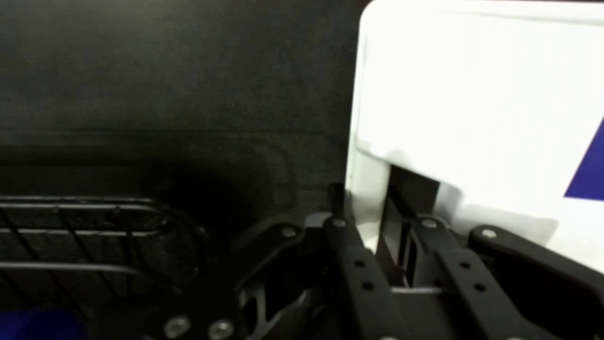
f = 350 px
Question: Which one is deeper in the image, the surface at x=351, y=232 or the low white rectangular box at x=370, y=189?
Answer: the low white rectangular box at x=370, y=189

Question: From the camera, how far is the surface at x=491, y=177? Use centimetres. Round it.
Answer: 12 cm

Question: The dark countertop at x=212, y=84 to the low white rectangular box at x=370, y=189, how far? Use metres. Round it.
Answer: 0.09 m

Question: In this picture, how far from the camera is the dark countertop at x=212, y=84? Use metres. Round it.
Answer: 0.17 m

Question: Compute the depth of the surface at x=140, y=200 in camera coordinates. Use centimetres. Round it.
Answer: 15 cm

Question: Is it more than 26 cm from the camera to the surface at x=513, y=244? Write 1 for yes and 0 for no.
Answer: 0

